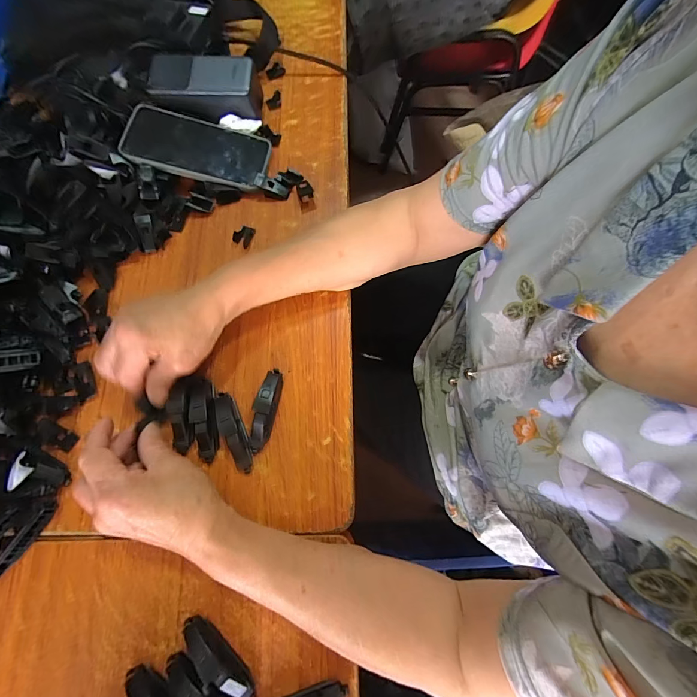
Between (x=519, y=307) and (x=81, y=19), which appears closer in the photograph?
(x=519, y=307)

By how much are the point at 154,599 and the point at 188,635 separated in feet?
0.156

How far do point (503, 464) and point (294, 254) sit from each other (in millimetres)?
261

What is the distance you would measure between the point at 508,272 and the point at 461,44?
85.6 centimetres

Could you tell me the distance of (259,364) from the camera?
359 mm

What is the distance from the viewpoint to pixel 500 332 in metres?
0.280

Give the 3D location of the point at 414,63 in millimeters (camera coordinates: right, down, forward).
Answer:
(161, -692, 822)

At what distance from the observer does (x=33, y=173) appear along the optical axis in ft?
1.161

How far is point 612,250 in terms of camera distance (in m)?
0.181

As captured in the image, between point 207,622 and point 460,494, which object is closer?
point 207,622

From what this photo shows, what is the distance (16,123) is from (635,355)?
0.678 meters

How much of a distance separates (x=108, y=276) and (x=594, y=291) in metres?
0.463

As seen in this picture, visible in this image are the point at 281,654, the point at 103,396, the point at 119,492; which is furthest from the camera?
the point at 103,396

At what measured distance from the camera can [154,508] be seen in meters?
0.263

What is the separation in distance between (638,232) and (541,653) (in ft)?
0.767

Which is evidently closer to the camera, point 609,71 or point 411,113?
point 609,71

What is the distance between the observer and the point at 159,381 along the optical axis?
1.058ft

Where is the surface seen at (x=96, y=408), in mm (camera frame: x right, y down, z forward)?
(-264, 62, 354)

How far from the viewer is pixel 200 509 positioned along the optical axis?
274 mm

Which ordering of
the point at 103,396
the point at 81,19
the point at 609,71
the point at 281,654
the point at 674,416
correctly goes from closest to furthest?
1. the point at 674,416
2. the point at 609,71
3. the point at 281,654
4. the point at 103,396
5. the point at 81,19

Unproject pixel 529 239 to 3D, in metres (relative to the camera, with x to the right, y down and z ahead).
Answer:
(0.129, -0.078, 0.242)

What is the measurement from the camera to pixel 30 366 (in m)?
0.337

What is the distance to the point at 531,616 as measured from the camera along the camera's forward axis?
0.206 meters
